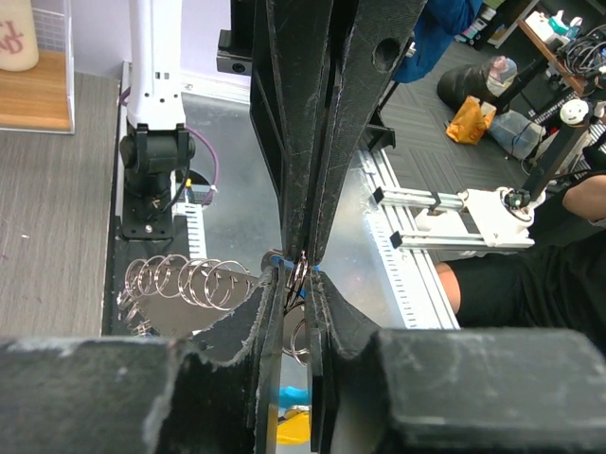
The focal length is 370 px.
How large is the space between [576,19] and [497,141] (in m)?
1.002

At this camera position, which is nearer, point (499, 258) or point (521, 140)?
point (499, 258)

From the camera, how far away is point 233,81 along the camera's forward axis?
80.2 cm

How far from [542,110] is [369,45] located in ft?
13.199

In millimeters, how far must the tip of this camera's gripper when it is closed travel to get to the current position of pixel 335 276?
509

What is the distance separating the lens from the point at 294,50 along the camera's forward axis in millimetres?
112

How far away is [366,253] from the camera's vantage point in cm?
71.4

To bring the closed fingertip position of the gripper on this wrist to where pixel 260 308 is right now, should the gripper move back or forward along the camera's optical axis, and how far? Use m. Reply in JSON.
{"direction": "back", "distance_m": 0.053}

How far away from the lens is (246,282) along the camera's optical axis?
1.879 feet

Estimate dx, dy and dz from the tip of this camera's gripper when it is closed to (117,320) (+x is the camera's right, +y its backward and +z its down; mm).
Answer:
(-234, -321, 98)

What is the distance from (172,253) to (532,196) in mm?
737

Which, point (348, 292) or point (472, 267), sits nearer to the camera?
point (348, 292)

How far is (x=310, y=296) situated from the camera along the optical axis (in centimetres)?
10.7

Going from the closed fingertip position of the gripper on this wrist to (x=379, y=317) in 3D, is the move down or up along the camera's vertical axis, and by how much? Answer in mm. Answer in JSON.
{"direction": "down", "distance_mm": 135}

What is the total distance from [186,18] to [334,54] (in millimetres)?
690

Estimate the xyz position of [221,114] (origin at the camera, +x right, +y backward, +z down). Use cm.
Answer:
(-16.9, -75.7, -23.3)

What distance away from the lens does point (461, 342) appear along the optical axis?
0.034 meters

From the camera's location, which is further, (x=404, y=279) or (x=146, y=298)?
(x=404, y=279)

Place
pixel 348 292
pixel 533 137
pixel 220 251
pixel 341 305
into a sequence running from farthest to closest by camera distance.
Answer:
1. pixel 533 137
2. pixel 348 292
3. pixel 220 251
4. pixel 341 305

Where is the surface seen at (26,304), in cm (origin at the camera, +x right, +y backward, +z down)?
(-33.0, -43.8, 9.0)

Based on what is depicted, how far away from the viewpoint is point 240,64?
6.58 inches

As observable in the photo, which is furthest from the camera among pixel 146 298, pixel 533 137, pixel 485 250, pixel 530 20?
pixel 533 137

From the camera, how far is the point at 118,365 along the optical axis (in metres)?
0.033

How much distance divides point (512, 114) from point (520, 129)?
0.459 feet

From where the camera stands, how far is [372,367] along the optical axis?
3.4 centimetres

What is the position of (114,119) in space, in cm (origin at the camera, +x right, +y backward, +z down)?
(-33.0, -64.0, -19.0)

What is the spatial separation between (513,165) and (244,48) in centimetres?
356.5
